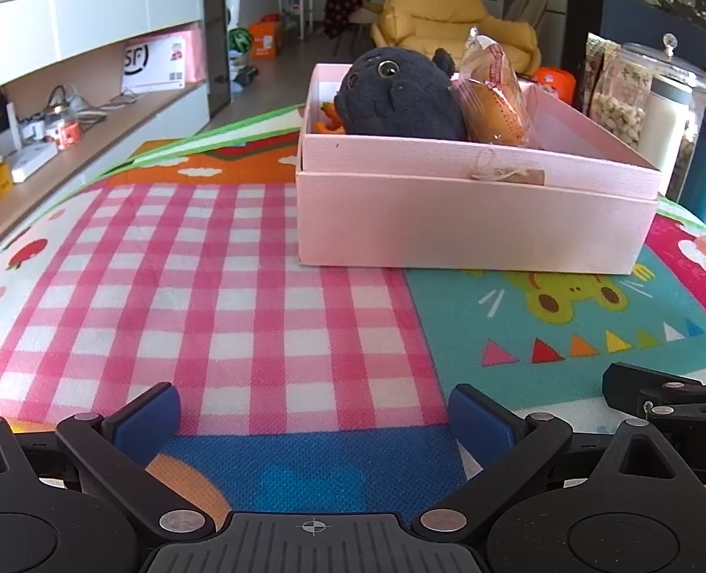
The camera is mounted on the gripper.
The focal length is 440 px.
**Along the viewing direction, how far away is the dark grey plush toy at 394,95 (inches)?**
The dark grey plush toy at 394,95 sits about 8.4 in away.

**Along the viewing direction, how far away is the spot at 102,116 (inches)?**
The spot at 102,116 sits about 52.4 in away.

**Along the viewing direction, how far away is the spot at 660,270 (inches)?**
The spot at 660,270 sits about 9.6 in away.

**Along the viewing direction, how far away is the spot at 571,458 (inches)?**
The spot at 571,458 sits about 3.3 in away.

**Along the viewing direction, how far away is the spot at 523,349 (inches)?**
The spot at 523,349 sits about 7.3 in away.

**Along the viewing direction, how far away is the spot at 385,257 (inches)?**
The spot at 385,257 sits about 8.7 in away.

